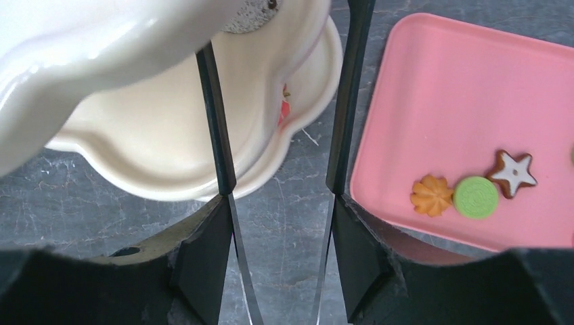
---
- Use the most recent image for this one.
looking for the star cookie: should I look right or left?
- Right.
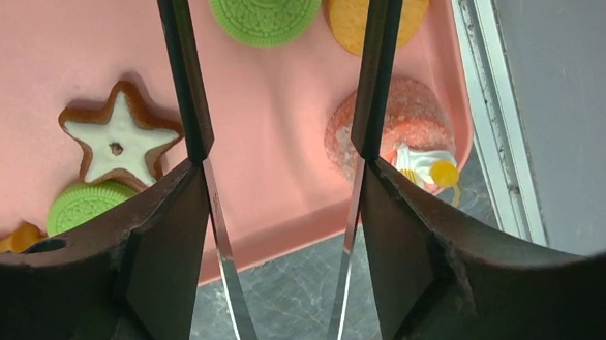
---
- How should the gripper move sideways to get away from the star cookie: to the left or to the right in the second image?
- Right.
